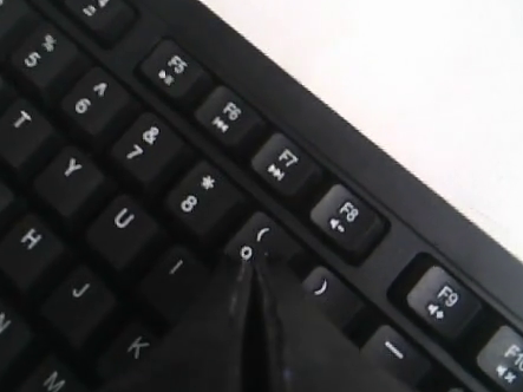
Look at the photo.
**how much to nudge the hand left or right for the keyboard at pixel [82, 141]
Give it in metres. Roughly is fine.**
left 0.04

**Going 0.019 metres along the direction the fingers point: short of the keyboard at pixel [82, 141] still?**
Yes

